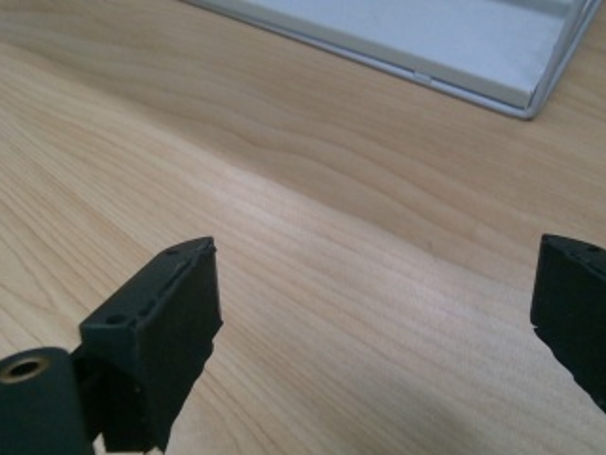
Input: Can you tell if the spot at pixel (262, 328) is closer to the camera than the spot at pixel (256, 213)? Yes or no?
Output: yes
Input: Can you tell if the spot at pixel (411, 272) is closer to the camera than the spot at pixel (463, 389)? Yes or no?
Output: no
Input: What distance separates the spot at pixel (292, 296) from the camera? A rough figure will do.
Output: about 153 millimetres
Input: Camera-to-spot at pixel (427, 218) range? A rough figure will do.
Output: about 166 millimetres
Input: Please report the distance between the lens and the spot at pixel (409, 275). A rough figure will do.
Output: about 153 millimetres
